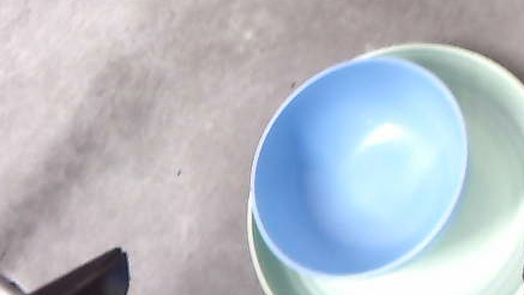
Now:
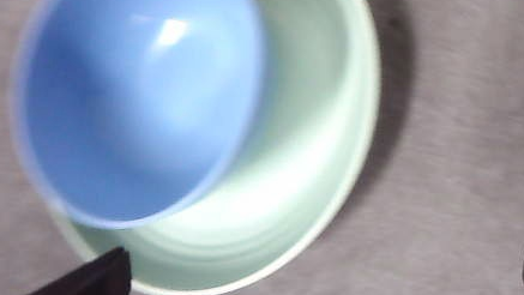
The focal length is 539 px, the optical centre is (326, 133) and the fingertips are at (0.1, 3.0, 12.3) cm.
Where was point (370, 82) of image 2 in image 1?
out of view
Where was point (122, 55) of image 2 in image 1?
[335, 148]
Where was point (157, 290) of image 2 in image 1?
out of view
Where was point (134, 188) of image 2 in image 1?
[322, 252]
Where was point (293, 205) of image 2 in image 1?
out of view
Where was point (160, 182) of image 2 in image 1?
[344, 255]
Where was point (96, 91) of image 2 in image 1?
[308, 171]
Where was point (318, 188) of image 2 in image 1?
[489, 291]
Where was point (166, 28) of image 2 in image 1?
[377, 132]
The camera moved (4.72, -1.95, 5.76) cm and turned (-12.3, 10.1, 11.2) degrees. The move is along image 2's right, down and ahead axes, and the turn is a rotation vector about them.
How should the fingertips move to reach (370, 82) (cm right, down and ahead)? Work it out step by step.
In image 1: out of view, so can't triangulate
Depth by eye: about 24.4 cm
Right of the camera = (x - centre x) * depth / focal length = (370 - 326) * 24.4 / 539 = 2.0 cm
Down from the camera = (y - centre y) * depth / focal length = (82 - 133) * 24.4 / 539 = -2.3 cm
Offset = (right, down, depth) - fingertips = (2.0, -2.3, 24.4) - (0.1, 3.0, 12.3) = (1.9, -5.3, 12.1) cm
Between the fingers? no
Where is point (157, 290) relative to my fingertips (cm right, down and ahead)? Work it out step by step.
In image 1: out of view, so can't triangulate
Depth by eye: about 27.1 cm
Right of the camera = (x - centre x) * depth / focal length = (157 - 326) * 27.1 / 539 = -8.5 cm
Down from the camera = (y - centre y) * depth / focal length = (290 - 133) * 27.1 / 539 = 7.9 cm
Offset = (right, down, depth) - fingertips = (-8.5, 7.9, 27.1) - (0.1, 3.0, 12.3) = (-8.6, 4.9, 14.8) cm
Between the fingers? no
